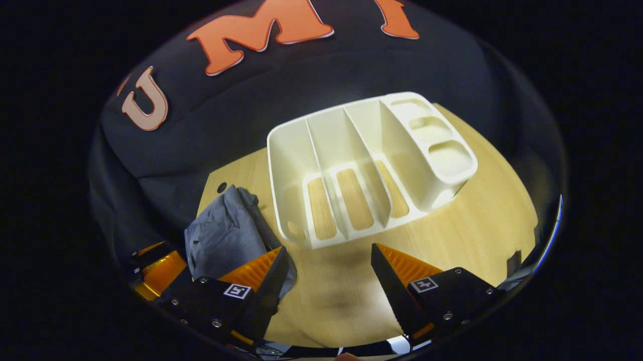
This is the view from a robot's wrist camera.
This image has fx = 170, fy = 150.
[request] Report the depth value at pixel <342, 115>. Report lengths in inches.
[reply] 11.4
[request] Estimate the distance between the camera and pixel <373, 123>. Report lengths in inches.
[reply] 12.4
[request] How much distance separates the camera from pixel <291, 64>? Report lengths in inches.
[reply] 11.7
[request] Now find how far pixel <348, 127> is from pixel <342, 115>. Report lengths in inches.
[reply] 1.3
